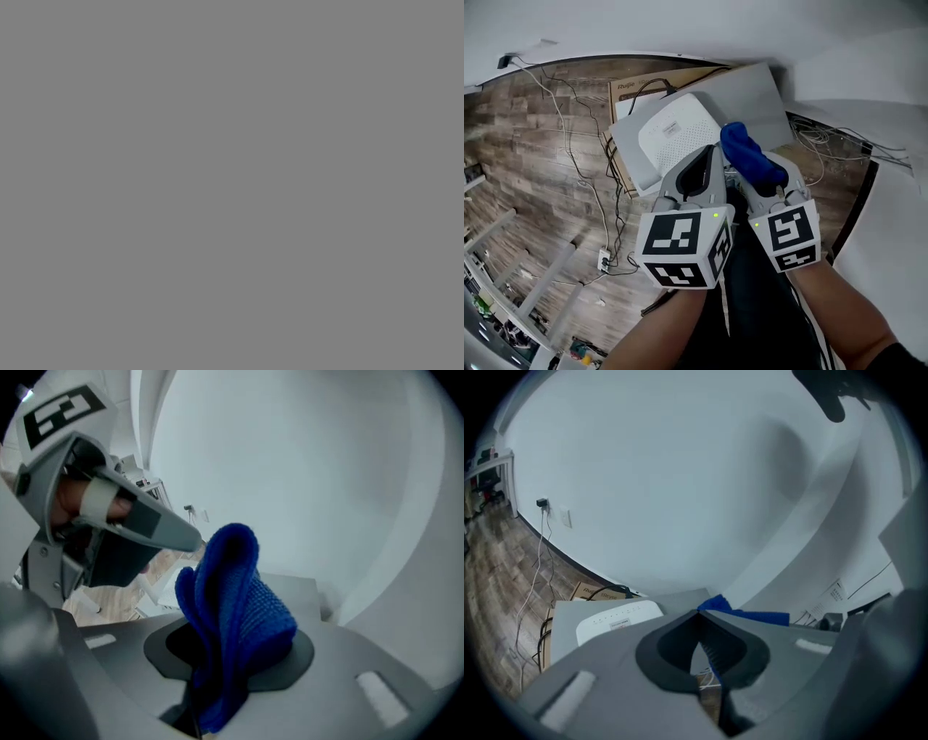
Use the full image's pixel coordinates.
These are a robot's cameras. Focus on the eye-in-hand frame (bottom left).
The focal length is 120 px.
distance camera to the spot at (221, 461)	36.3 centimetres.
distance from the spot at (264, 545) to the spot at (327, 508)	25.0 centimetres.
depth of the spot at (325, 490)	17.7 centimetres.
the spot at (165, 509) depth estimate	6.9 centimetres.
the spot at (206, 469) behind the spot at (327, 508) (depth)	27.3 centimetres.
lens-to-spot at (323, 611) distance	31.9 centimetres.
